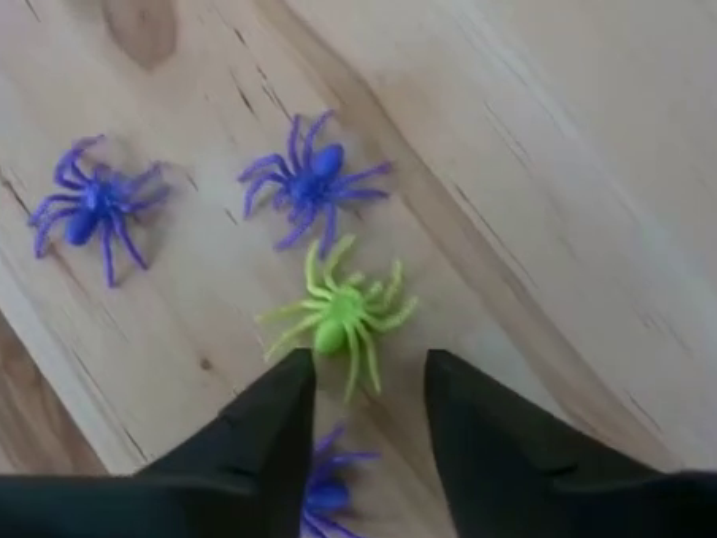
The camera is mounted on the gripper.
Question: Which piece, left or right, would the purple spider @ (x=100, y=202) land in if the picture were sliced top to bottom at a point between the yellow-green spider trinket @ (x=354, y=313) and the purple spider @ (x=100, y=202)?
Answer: left

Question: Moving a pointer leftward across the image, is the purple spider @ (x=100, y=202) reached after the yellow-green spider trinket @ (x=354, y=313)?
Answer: yes

